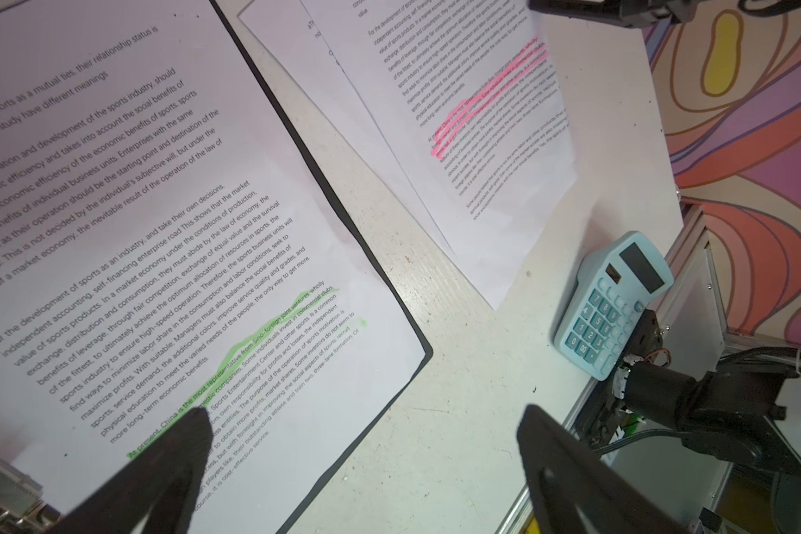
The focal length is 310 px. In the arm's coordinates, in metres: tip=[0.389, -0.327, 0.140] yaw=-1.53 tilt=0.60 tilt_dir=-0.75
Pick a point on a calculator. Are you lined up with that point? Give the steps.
Calculator: pixel (609, 310)
Going straight down, the gripper lands at: (272, 325)
Offset right in the picture ≈ 0.371 m
Offset up in the picture ≈ -0.026 m (measured parallel to the ground, though from here the point appears above the landing spot)
Picture right, in the arm's axes = (cos(yaw), sin(yaw)) = (cos(-1.53), sin(-1.53)) = (0.041, -0.999)
Picture up, in the arm's axes = (-sin(yaw), cos(yaw)) = (0.999, 0.041)
Move = offset right × picture right + offset up × picture up = 0.371 × (0.041, -0.999) + (-0.026) × (0.999, 0.041) = (-0.011, -0.372) m
Goal = tip + move = (0.389, -0.327) + (-0.011, -0.372) = (0.378, -0.699) m
Distance to move = √((-0.011)² + (-0.372)²) = 0.372 m
Lined up (within 0.02 m)? 0.372 ≥ 0.02, so no
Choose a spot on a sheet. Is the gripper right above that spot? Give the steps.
Sheet: pixel (163, 229)
Going straight down, the gripper lands at: (272, 325)
Offset right in the picture ≈ -0.060 m
Offset up in the picture ≈ 0.059 m
Picture right, in the arm's axes = (cos(yaw), sin(yaw)) = (cos(-1.53), sin(-1.53)) = (0.041, -0.999)
Picture up, in the arm's axes = (-sin(yaw), cos(yaw)) = (0.999, 0.041)
Move = offset right × picture right + offset up × picture up = -0.060 × (0.041, -0.999) + 0.059 × (0.999, 0.041) = (0.056, 0.062) m
Goal = tip + move = (0.389, -0.327) + (0.056, 0.062) = (0.445, -0.265) m
Distance to move = √(0.056² + 0.062²) = 0.084 m
Lined up (within 0.02 m)? 0.084 ≥ 0.02, so no
